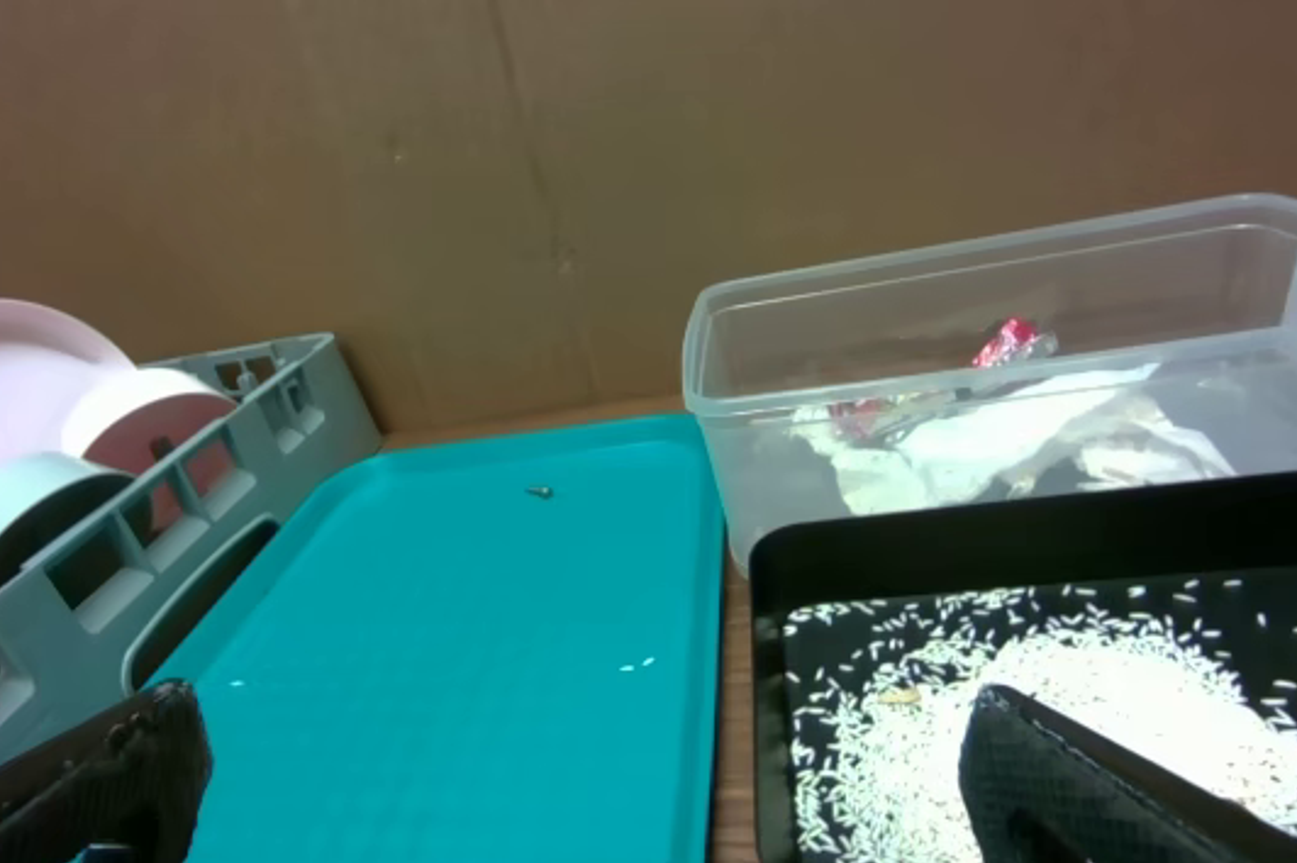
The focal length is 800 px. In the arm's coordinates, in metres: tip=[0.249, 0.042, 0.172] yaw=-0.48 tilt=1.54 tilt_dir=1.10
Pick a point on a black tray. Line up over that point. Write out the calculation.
Black tray: pixel (1266, 527)
Spot straight below the gripper: below the image
Error right in the image ≈ 0.249 m
Error up in the image ≈ 0.203 m
Image right, in the arm's axes = (cos(yaw), sin(yaw)) = (cos(-0.48), sin(-0.48)) = (0.887, -0.462)
Image up, in the arm's axes = (-sin(yaw), cos(yaw)) = (0.462, 0.887)
Move = error right × image right + error up × image up = 0.249 × (0.887, -0.462) + 0.203 × (0.462, 0.887) = (0.315, 0.065) m
New position = tip + move = (0.249, 0.042) + (0.315, 0.065) = (0.564, 0.107) m
Distance to move = √(0.315² + 0.065²) = 0.322 m
Lined up before moving (within 0.02 m)? 0.322 ≥ 0.02, so no
